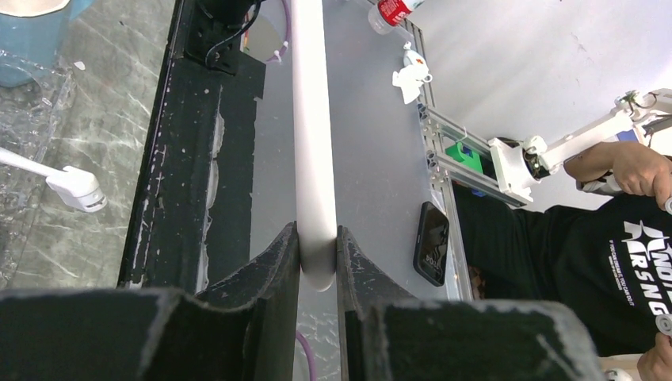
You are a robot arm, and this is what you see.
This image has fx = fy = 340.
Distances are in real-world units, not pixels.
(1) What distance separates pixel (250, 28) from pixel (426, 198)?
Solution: ~43.3 cm
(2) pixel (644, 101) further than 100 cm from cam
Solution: No.
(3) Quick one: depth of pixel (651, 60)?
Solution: Its depth is about 132.2 cm.
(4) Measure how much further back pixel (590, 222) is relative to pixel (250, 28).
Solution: 33.7 cm, approximately.
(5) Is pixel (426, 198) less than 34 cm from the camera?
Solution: No.
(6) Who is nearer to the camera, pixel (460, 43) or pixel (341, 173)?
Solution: Closer: pixel (341, 173)
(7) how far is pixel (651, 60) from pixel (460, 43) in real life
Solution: Straight line: 79.5 cm.
